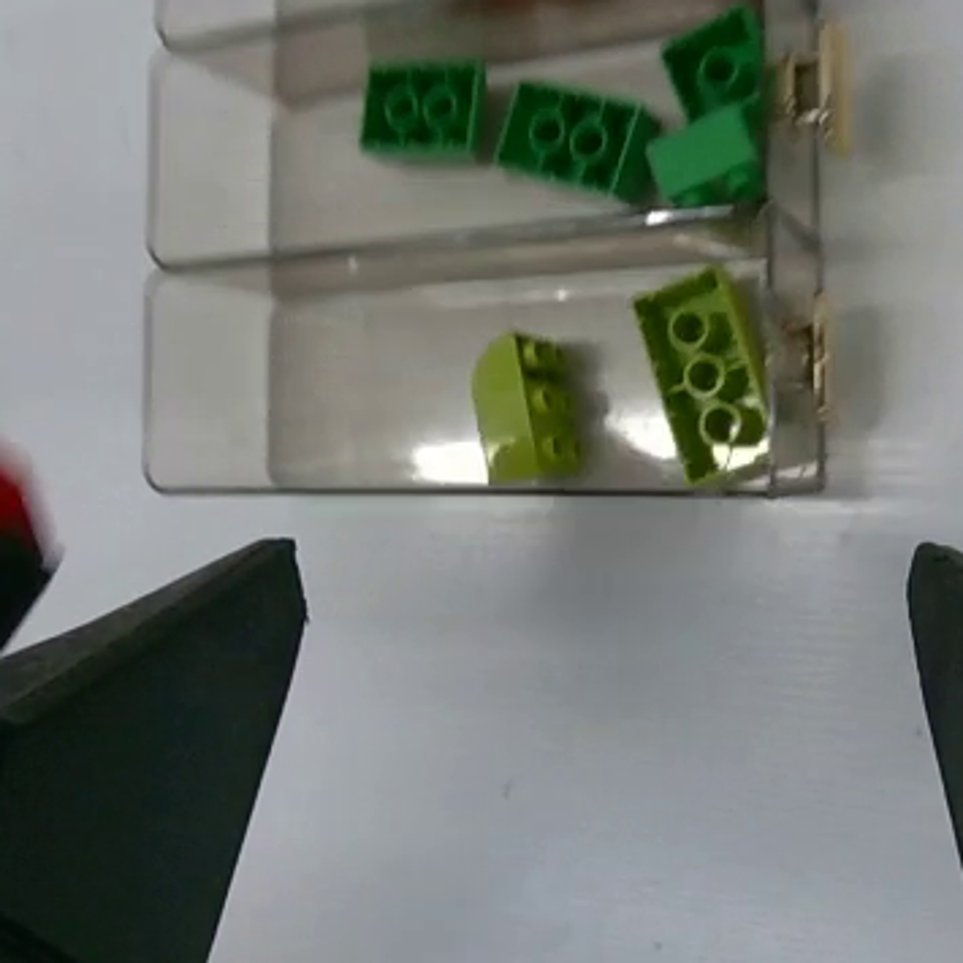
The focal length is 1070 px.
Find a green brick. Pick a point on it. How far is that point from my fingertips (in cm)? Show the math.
Where the fingertips would meet: at (600, 571), depth ≈ 14.9 cm
Green brick: at (693, 321), depth ≈ 34.1 cm
Forward = object depth - fingertip depth = 34.1 - 14.9 = 19.2 cm
Right of the fingertips ≈ 2.2 cm
Down from the fingertips ≈ -5.5 cm
Distance = sqrt(forward^2 + right^2 + down^2) = sqrt(19.2^2 + 2.2^2 + (-5.5)^2) = 20.1 cm
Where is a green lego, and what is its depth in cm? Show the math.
Pixel: (568, 136)
Edge pixels: (569, 186), (593, 92)
Size in the image = sqrt((593 - 569)^2 + (186 - 92)^2) = 97 px
Physical size ≈ 3.2 cm
Depth = focal length * physical size / size in the image = 1070 * 3.2 / 97 = 35.3 cm
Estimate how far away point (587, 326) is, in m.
0.374
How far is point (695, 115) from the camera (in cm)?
34.2
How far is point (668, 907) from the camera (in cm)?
35.3
